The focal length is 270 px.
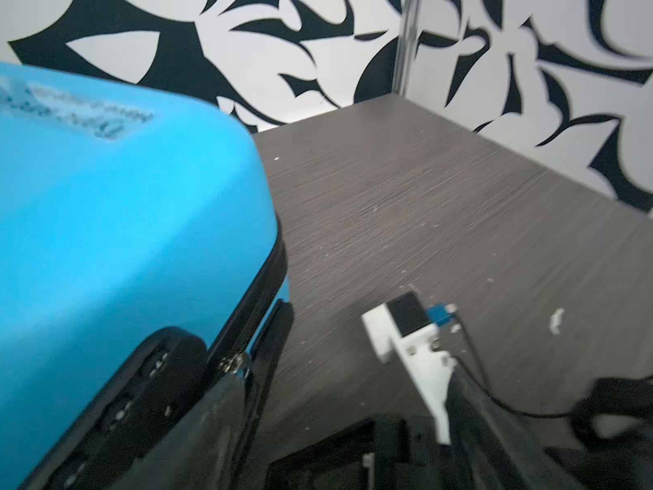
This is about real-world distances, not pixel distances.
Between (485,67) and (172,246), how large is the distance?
0.689 metres

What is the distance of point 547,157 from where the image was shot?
20.37 inches

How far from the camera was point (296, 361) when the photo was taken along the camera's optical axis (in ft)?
0.874

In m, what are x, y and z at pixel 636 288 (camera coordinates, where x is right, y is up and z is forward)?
(0.368, -0.048, 0.308)

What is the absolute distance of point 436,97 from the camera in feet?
2.199

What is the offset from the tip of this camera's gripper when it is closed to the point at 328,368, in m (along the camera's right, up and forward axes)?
(-0.001, -0.060, 0.165)

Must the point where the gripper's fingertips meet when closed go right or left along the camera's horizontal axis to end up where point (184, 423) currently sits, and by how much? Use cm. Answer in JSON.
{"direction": "left", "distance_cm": 4.0}

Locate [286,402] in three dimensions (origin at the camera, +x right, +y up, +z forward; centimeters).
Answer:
(-3.4, -12.7, 24.4)

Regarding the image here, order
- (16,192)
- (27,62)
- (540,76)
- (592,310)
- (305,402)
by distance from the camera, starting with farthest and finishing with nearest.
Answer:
(540,76), (27,62), (592,310), (305,402), (16,192)

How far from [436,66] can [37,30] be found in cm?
71.8

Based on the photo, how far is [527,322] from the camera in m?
0.285

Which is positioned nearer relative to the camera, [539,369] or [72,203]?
[72,203]

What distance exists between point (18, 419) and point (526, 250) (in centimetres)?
44.0

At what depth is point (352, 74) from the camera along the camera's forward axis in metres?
0.659

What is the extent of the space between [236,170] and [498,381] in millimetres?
277

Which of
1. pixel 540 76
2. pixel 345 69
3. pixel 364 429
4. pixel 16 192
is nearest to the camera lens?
pixel 16 192

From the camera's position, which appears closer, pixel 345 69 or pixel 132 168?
pixel 132 168

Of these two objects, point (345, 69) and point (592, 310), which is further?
point (345, 69)

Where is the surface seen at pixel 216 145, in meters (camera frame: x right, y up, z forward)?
(-0.054, 0.047, 0.137)

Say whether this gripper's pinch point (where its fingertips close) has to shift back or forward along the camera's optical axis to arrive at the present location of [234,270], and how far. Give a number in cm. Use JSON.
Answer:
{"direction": "forward", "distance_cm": 5.6}

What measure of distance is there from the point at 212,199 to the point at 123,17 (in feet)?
1.555

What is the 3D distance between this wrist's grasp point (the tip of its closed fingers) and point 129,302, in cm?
8.1

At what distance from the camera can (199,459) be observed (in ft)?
0.245

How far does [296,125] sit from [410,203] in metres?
0.317

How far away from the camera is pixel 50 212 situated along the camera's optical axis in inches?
3.78

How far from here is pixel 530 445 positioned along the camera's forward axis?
0.063m

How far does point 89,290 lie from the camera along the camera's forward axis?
0.307ft
